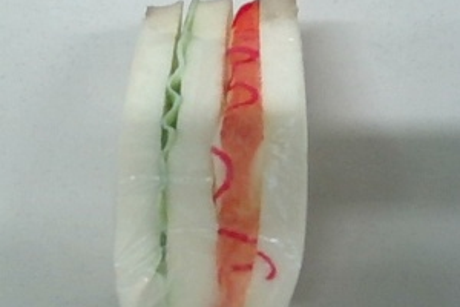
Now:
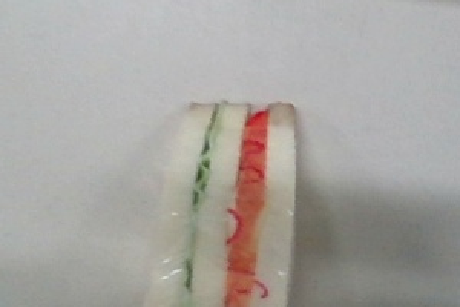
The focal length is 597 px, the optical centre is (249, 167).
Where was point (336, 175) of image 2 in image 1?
[383, 99]
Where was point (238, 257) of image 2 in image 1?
moved
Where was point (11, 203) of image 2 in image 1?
[16, 178]
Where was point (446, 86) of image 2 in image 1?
out of view
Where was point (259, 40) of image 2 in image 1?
out of view
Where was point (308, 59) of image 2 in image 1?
out of view
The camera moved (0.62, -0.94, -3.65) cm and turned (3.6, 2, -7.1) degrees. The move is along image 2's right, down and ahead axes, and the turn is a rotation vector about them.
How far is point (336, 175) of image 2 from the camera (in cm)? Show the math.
In image 1: (383, 99)
Lens distortion: small
Without the rotation = (383, 99) rotated by (-3.6, -2, 7.1) degrees = (366, 153)
Parallax in x = 366 − 336 = 30 px
Pixels from centre = 366 − 249 = 117 px
Depth = (focal length × move right − pixels from centre × move ahead) ÷ parallax = (597 × 0.62 − 117 × (-3.65)) ÷ 30 = (370.14 − (-427.05)) ÷ 30 = 797.19 ÷ 30 = 26.6 cm
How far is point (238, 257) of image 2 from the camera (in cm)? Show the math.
In image 1: it moved, so can't triangulate
Depth ≈ 21.3 cm
